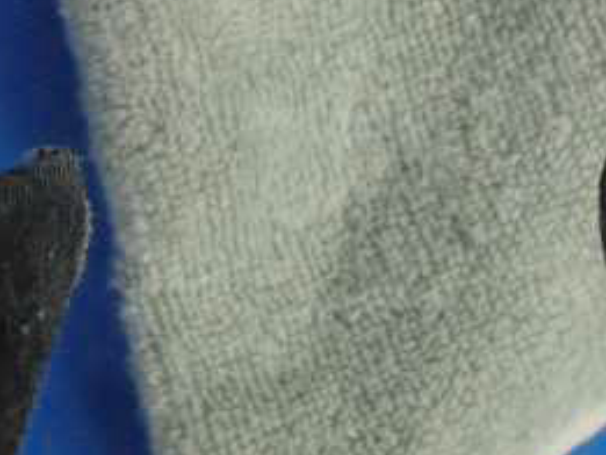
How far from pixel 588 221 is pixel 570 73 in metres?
0.028

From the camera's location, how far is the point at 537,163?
26.2 centimetres

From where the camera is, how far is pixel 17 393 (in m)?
0.145

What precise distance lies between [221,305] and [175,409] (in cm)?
1.9

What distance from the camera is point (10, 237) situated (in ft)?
0.448

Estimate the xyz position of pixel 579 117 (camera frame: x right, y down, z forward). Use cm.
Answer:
(4.9, -1.9, 26.0)

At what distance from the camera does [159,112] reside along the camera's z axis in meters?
0.248

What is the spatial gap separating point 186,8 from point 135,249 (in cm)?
4.2

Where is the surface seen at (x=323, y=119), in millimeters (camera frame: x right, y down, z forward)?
(4, -19, 258)

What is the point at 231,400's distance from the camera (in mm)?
257

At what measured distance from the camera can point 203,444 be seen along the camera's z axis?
25.6 cm

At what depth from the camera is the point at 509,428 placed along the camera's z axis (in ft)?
0.884

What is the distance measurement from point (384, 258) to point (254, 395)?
33 mm

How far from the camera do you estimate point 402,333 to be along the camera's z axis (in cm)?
26.1

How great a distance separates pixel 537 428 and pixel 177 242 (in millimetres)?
75

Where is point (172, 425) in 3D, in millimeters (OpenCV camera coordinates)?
(-22, 34, 256)

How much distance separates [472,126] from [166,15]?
0.190 feet

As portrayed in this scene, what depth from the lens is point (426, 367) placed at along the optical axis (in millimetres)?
262
